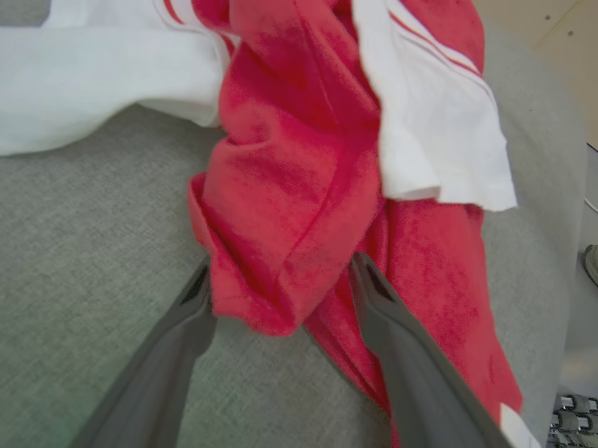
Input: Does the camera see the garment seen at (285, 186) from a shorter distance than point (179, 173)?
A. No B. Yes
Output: B.
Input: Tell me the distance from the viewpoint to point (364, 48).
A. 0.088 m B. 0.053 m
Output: A.
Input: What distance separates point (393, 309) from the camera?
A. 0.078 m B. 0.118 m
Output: A.
